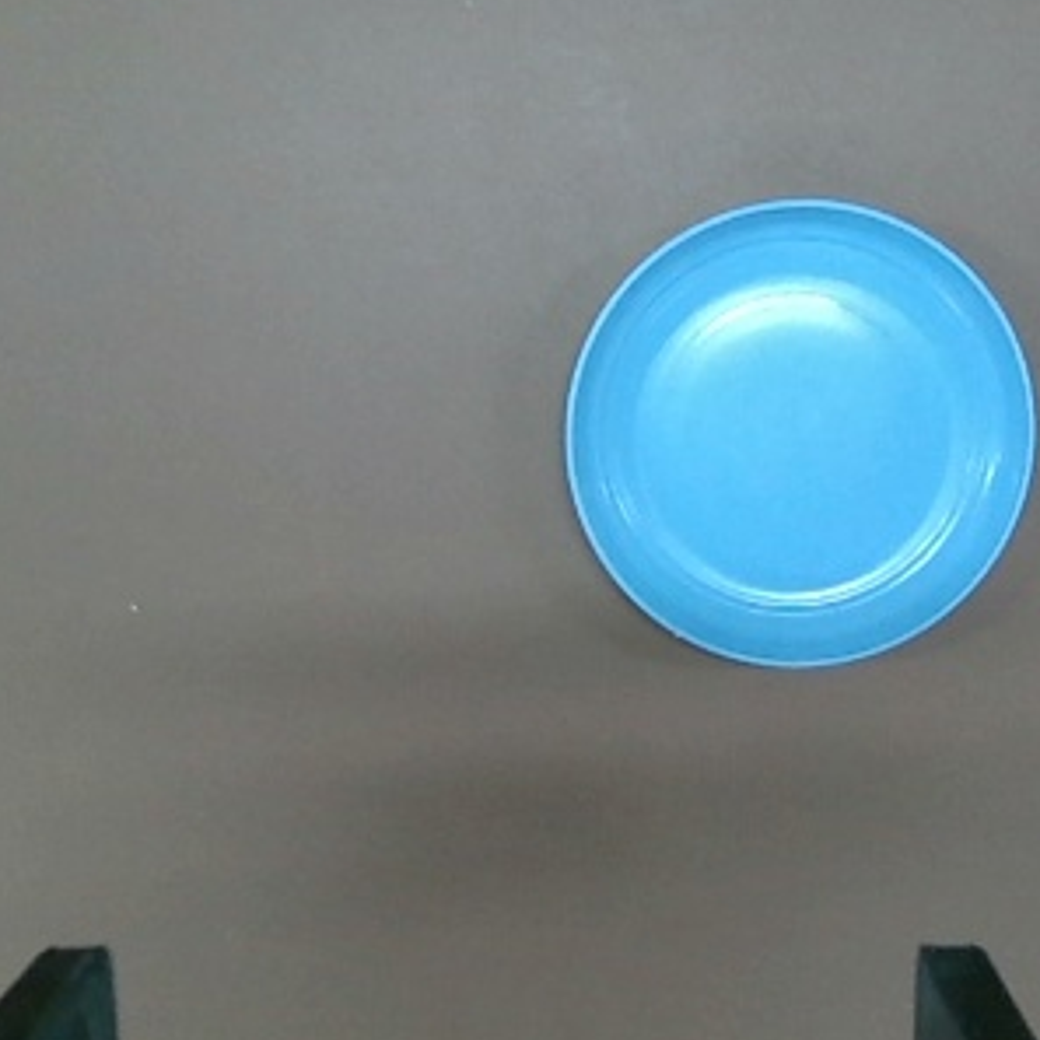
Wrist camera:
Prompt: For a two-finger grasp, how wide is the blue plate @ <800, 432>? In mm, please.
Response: 196

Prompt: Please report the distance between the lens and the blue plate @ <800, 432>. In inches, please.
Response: 23.1

